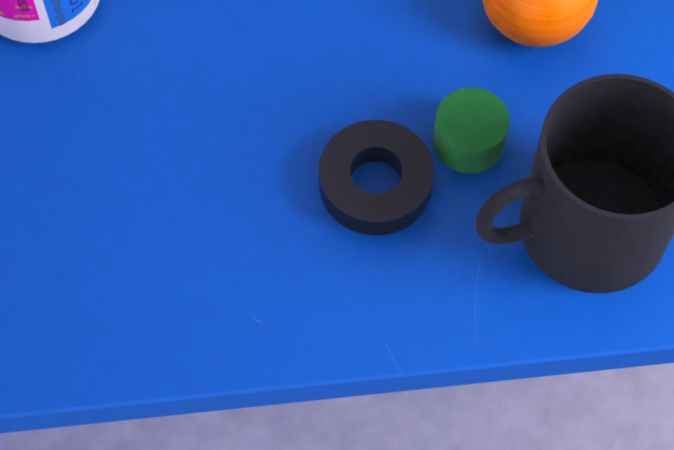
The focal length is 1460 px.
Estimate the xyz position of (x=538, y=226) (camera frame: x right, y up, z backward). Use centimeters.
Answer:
(11.8, -0.1, -84.8)

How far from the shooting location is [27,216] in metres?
0.897

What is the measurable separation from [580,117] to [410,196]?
0.367 feet

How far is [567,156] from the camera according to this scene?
35.37 inches

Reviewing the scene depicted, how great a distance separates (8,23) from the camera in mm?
927

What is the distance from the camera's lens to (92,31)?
95.5 centimetres

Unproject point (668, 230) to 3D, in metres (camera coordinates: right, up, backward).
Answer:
(0.186, -0.003, -0.817)

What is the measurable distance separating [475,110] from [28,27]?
289 mm

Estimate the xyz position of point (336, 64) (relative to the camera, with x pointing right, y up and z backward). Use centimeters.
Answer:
(0.0, 10.4, -94.4)

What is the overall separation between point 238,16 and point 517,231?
24.3cm

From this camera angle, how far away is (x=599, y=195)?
89.9 centimetres

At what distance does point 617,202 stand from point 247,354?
24.6 cm

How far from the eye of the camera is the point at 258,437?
1811mm

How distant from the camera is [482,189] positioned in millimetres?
905

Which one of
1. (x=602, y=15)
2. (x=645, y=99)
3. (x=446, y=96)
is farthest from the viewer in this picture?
(x=602, y=15)

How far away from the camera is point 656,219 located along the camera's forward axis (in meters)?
0.788

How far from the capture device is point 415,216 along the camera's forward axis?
0.888 m

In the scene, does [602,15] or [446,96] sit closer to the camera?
[446,96]

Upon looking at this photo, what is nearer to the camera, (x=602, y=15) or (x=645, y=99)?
(x=645, y=99)

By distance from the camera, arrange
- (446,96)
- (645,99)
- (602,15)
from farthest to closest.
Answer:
1. (602,15)
2. (446,96)
3. (645,99)

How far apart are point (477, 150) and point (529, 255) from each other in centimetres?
7.1

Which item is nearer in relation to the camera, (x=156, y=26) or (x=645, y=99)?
(x=645, y=99)

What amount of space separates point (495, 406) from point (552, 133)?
102.4 cm
